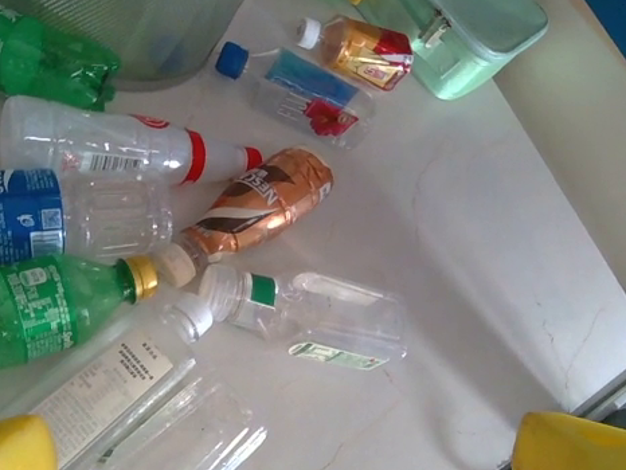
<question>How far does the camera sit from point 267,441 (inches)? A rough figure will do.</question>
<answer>~15 in</answer>
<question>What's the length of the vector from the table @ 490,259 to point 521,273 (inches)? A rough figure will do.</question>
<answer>~2 in</answer>
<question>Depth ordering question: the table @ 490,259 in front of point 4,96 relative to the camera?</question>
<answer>no</answer>
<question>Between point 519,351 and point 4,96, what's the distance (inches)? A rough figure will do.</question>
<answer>~21 in</answer>
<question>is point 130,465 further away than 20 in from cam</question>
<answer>no</answer>
